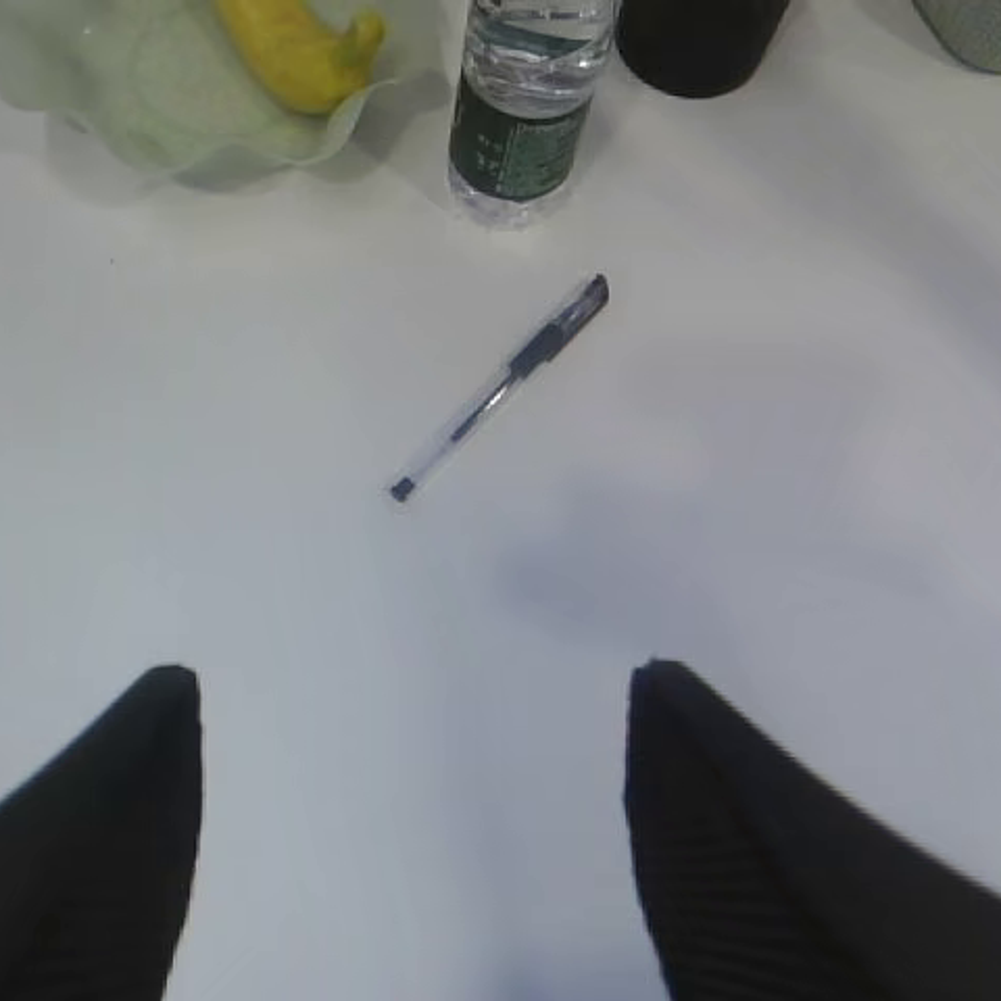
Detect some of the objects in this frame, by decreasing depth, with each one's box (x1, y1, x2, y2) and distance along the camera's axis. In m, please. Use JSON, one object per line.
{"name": "black pen", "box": [390, 275, 609, 503], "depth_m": 0.480}
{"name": "yellow banana", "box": [215, 0, 386, 115], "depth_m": 0.479}
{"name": "clear plastic water bottle", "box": [448, 0, 615, 227], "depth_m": 0.413}

